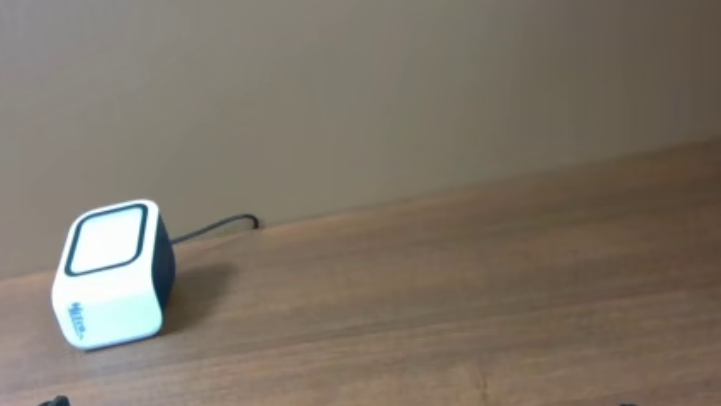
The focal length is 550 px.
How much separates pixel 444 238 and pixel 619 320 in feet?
0.608

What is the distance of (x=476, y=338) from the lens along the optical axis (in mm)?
386

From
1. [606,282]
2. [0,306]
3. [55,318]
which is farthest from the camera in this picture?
[0,306]

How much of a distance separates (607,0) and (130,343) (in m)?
0.547

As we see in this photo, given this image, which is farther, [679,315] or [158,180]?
[158,180]

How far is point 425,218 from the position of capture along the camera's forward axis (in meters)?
0.572

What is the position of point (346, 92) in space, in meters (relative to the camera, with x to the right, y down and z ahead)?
(-0.015, -0.113, 0.574)

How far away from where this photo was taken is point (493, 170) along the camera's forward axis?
24.26 inches

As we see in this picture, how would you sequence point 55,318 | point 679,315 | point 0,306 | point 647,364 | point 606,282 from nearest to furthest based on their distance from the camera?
point 647,364 → point 679,315 → point 606,282 → point 55,318 → point 0,306

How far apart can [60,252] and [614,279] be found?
23.25 inches

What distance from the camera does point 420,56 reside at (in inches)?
22.14

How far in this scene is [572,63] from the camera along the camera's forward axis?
57.1cm

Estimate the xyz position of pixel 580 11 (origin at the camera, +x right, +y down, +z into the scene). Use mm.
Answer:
(214, -186, 550)

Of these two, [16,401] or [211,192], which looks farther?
[211,192]

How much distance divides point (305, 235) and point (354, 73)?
175 mm

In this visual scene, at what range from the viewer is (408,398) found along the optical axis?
347 millimetres

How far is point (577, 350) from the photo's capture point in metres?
0.357

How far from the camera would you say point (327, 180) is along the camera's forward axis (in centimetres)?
61.4

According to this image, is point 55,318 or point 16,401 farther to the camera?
point 55,318

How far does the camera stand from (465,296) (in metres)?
0.434

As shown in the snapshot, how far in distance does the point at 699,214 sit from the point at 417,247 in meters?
0.242

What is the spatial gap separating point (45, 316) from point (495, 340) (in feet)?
1.455

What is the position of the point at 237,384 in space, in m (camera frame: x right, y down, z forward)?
(-0.089, 0.132, 0.390)
